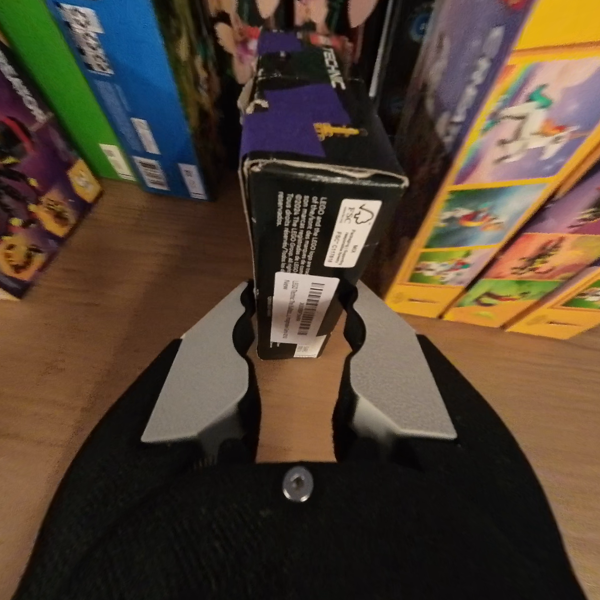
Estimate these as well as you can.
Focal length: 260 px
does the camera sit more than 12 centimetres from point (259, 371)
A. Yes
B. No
A. Yes
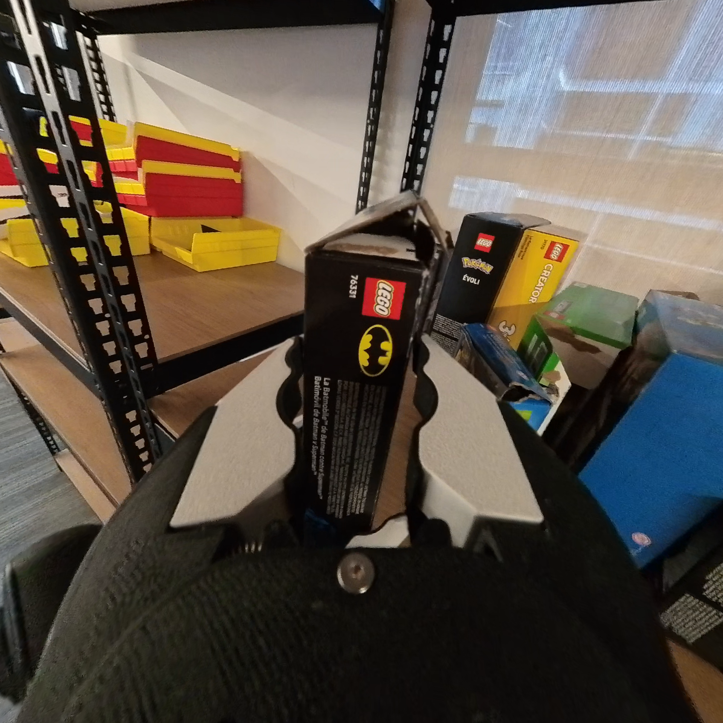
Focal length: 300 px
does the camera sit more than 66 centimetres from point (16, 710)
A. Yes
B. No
A. Yes
